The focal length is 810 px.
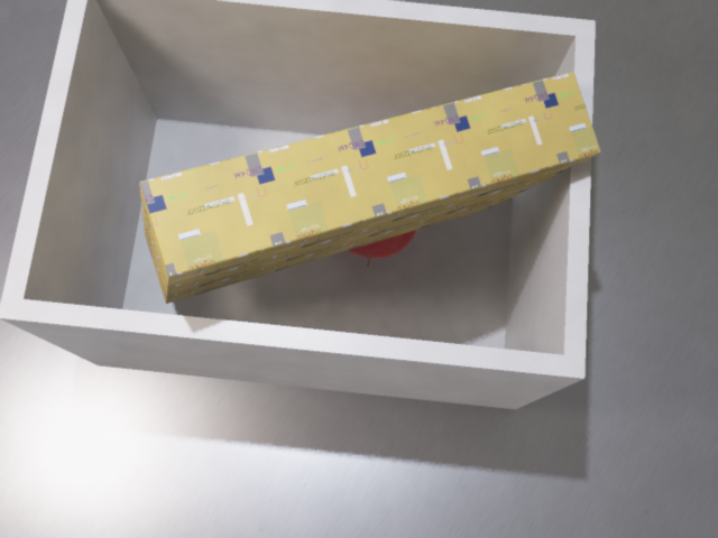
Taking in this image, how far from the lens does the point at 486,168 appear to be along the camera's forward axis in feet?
1.68

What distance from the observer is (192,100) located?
751 mm

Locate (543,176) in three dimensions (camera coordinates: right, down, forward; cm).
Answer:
(13.0, -6.5, 57.3)

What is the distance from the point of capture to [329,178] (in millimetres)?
486

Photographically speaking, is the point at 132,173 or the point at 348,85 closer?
the point at 348,85

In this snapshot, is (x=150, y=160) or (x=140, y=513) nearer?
(x=140, y=513)

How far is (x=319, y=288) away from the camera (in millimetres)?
756

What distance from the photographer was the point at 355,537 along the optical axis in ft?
2.31

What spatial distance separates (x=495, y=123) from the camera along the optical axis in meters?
0.52

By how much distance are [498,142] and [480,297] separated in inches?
10.41

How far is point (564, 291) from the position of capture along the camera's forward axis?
539mm

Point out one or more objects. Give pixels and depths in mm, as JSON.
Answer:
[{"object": "box", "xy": [359, 185], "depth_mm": 490}]

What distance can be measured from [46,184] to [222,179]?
0.504ft

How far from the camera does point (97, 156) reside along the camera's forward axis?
639mm

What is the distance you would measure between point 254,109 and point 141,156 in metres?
0.11

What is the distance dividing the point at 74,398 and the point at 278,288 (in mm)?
207

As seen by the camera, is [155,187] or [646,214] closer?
[155,187]

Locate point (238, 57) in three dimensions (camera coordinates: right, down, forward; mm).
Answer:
(-99, -173, 665)
